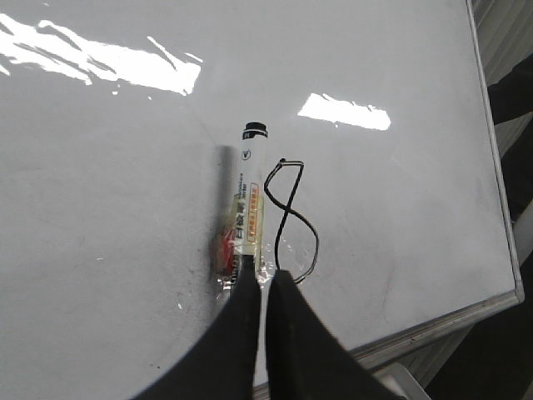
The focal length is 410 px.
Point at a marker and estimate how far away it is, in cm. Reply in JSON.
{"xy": [246, 228], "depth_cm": 23.0}
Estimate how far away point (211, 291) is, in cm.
23.8
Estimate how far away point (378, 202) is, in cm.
37.6
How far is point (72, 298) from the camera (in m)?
0.189
